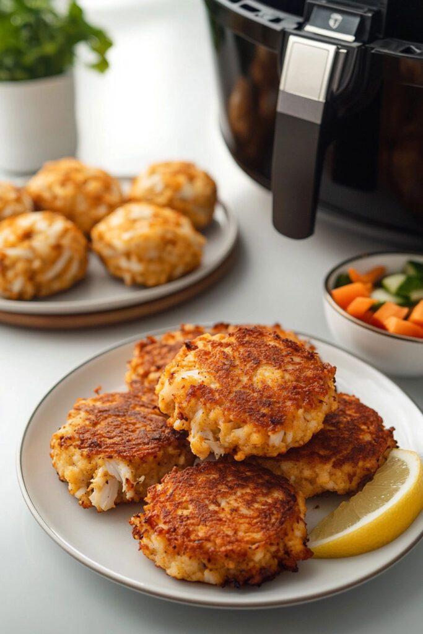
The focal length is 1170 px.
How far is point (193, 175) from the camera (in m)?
0.894
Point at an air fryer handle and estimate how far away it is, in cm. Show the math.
Pixel: (300, 134)
Edge pixels: (291, 236), (310, 41)
Size in pixels = √((310 - 291)² + (236 - 41)²) = 196 px
True size ≈ 11.7 cm
Depth = focal length · true size / size in pixels = 1170 · 11.7 / 196 = 69.8 cm
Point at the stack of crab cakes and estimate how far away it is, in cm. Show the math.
Pixel: (231, 426)
Edge pixels: (53, 465), (391, 431)
Size in pixels = √((391 - 53)² + (465 - 431)²) = 340 px
True size ≈ 17.9 cm
Depth = focal length · true size / size in pixels = 1170 · 17.9 / 340 = 61.6 cm
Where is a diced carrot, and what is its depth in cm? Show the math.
Pixel: (349, 293)
Edge pixels: (334, 298), (368, 288)
Size in pixels = √((368 - 334)² + (298 - 288)²) = 35 px
True size ≈ 2.3 cm
Depth = focal length · true size / size in pixels = 1170 · 2.3 / 35 = 76.9 cm
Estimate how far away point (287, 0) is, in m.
0.747
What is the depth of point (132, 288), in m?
0.828
